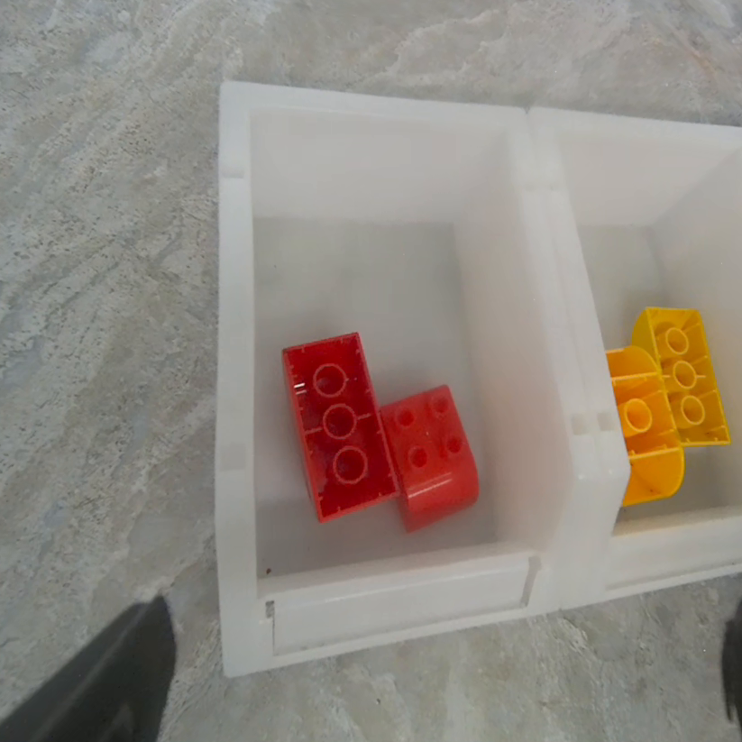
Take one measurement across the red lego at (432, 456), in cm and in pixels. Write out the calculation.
True size ≈ 3.1 cm
Endpoints: (394, 465), (470, 449)
Size in pixels = √((470 − 394)² + (465 − 449)²) = 78 px
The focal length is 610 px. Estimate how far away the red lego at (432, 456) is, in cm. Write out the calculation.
Depth = focal length × true size / size in pixels = 610 × 3.1 / 78 = 24.2 cm
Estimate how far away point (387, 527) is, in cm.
25.1
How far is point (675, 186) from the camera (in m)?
0.310
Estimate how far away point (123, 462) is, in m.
0.234
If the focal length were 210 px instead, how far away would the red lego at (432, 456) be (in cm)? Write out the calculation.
Depth = focal length × true size / size in pixels = 210 × 3.1 / 78 = 8.3 cm
